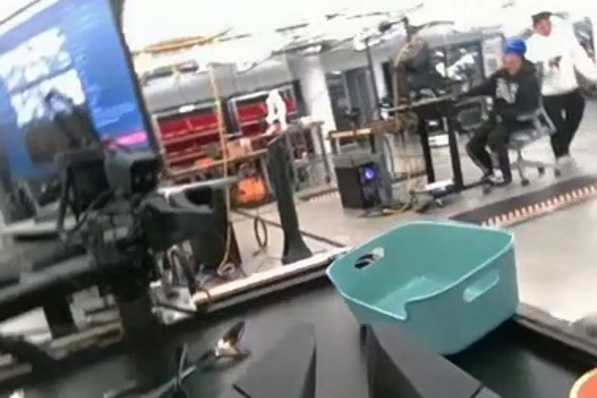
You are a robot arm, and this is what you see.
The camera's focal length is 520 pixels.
Prompt: Forward distance along the tool axis, fingertips to the teal handle at (485, 283) (centimeters)? Just the number.
Response: 36.7

Prompt: In which direction and by how much should the end effector translate sideways to align with the teal handle at (485, 283) (centimeters)? Just the number. Count right as positive.
Response: 17.9

